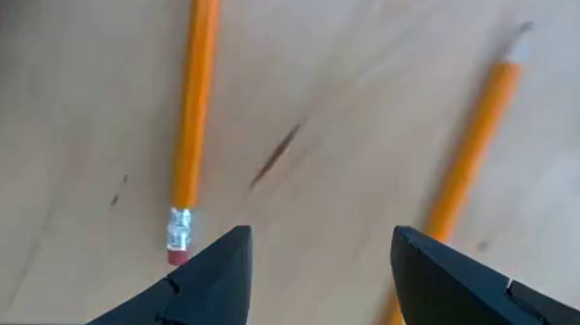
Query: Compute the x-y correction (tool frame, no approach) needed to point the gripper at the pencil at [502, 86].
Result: right 65 mm / up 36 mm
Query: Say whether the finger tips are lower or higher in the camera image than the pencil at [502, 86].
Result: lower
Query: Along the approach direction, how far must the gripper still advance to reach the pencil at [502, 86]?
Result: ~40 mm
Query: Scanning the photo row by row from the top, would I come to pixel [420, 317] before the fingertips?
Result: no
